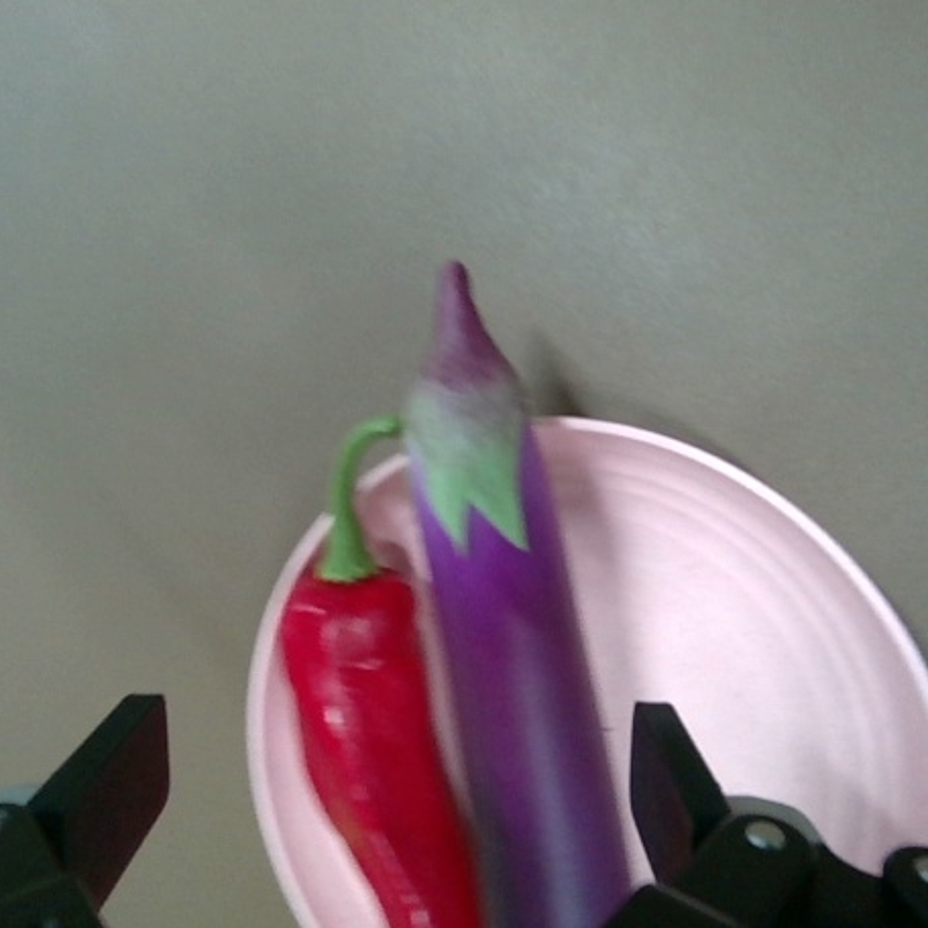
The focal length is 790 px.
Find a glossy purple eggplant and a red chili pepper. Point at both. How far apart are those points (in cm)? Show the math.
Glossy purple eggplant: pixel (554, 867), depth ≈ 18.8 cm
Red chili pepper: pixel (351, 644), depth ≈ 22.6 cm
Gap across the image ≈ 6.9 cm
Depth gap = 22.6 - 18.8 = 3.8 cm
Straight-line distance = √(gap across the image² + depth gap²) = √(6.9² + 3.8²) = 7.9 cm
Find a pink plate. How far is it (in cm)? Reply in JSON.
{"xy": [725, 611], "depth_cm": 21.7}
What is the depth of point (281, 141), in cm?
28.4
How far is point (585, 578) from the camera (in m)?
0.233
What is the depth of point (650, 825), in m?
0.135
